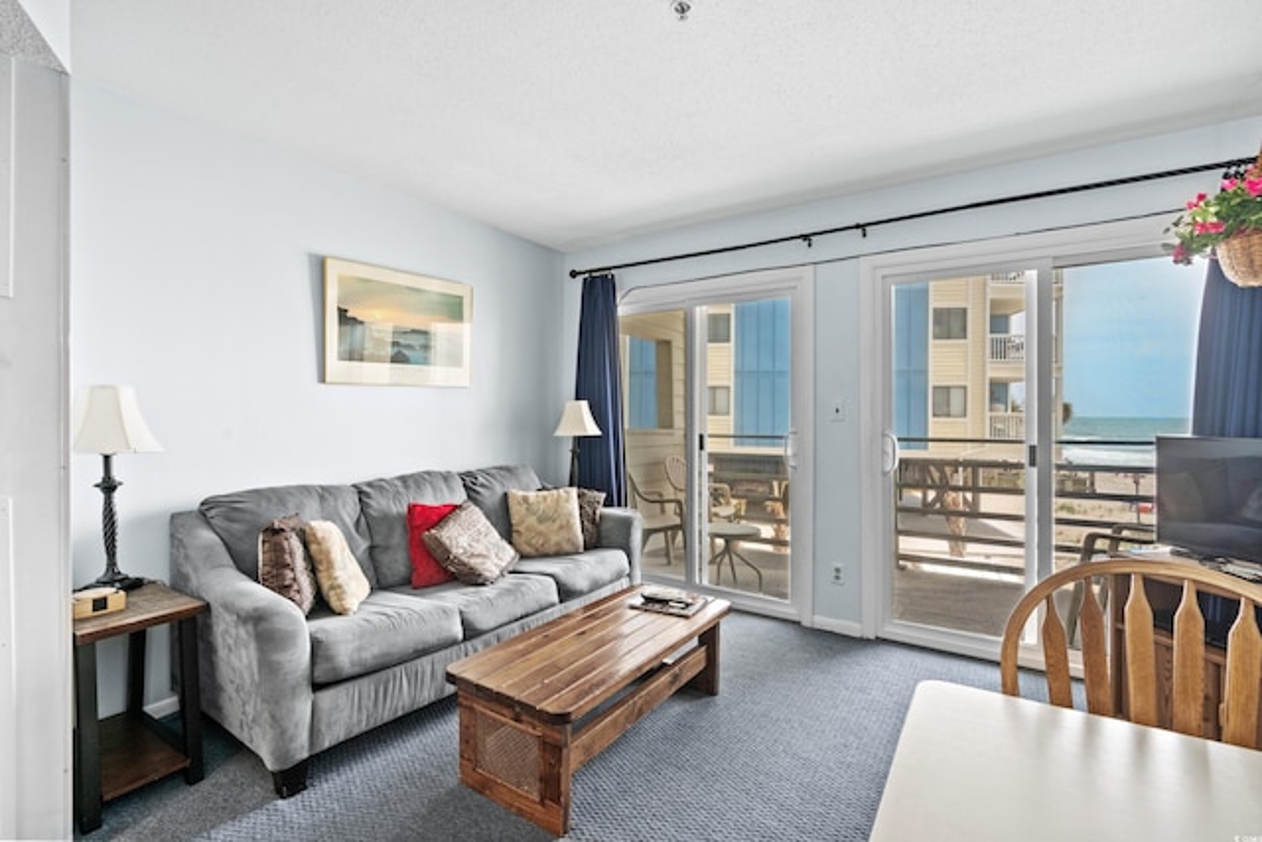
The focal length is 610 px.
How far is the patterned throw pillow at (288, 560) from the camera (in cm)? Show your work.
Endpoints: (283, 517), (303, 614)
Actual size ≈ 38.9 cm
Size in pixels = sqrt((303 - 283)^2 + (614 - 517)^2) = 99 px
Distance = focal length * actual size / size in pixels = 610 * 38.9 / 99 = 239.7 cm
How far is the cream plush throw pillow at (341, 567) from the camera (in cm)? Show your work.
Endpoints: (309, 521), (357, 610)
Actual size ≈ 41.7 cm
Size in pixels = sqrt((357 - 309)^2 + (610 - 521)^2) = 101 px
Distance = focal length * actual size / size in pixels = 610 * 41.7 / 101 = 251.9 cm
